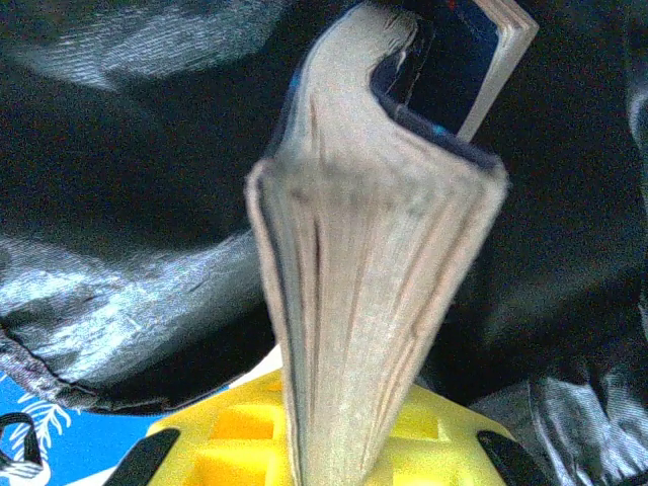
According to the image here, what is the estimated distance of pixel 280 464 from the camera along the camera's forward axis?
5.5cm

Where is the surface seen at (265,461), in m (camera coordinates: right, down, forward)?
(-0.008, 0.032, 0.058)

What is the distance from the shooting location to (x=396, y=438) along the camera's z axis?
0.061 meters

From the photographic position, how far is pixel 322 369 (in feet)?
0.167

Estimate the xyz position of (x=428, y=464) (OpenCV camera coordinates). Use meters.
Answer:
(0.016, 0.033, 0.058)

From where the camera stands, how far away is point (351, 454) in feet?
0.172

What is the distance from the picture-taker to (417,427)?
0.231 feet

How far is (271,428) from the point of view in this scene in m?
0.072

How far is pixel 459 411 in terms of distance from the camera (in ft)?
0.226

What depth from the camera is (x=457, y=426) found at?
6.4cm

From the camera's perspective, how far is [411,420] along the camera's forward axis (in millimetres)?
71

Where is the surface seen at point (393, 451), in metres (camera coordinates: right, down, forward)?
(0.011, 0.031, 0.058)
